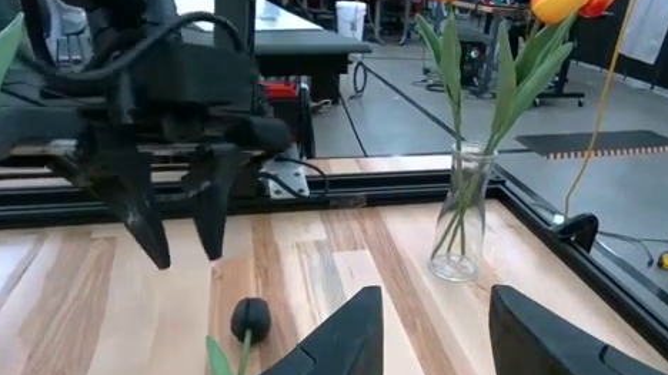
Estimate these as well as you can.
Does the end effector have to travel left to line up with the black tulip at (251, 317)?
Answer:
Yes
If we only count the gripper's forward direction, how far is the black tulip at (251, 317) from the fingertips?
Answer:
Around 24.8 cm
